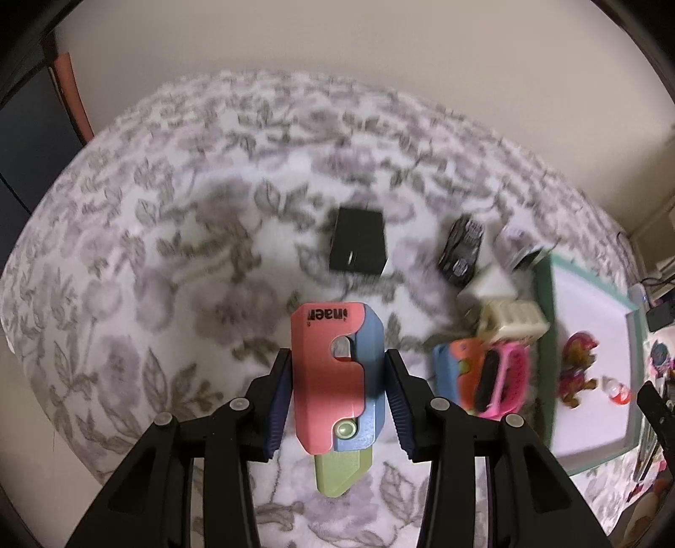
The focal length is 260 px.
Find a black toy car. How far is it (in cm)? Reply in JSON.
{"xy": [458, 259], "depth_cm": 20.6}
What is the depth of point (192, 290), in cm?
19.1
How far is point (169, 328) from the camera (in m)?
0.176
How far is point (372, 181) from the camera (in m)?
0.255
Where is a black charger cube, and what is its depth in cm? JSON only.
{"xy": [357, 246], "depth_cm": 18.7}
